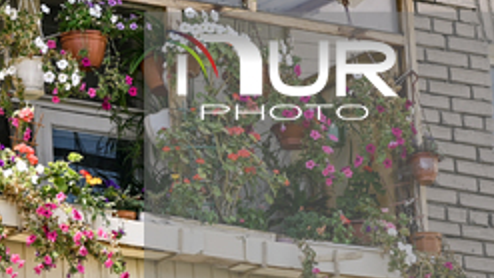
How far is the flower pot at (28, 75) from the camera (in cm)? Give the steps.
Endpoints: (28, 56), (28, 99)
Real size ~ 18.5 cm
Size in pixels = 99 - 56 = 43 px
Focal length ~ 4350 px
Depth = focal length * real size / size in pixels = 4350 * 18.5 / 43 = 1871.5 cm
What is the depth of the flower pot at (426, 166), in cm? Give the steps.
Endpoints: (424, 150), (424, 185)
Real size ~ 16.5 cm
Size in pixels = 185 - 150 = 35 px
Depth = focal length * real size / size in pixels = 4350 * 16.5 / 35 = 2050.7 cm
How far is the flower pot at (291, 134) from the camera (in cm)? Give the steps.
Endpoints: (271, 130), (306, 130)
Real size ~ 16.1 cm
Size in pixels = 306 - 271 = 35 px
Depth = focal length * real size / size in pixels = 4350 * 16.1 / 35 = 2001.0 cm
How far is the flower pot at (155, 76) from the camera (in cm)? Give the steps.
Endpoints: (151, 52), (155, 95)
Real size ~ 19.4 cm
Size in pixels = sqrt((155 - 151)**2 + (95 - 52)**2) = 43 px
Depth = focal length * real size / size in pixels = 4350 * 19.4 / 43 = 1962.6 cm
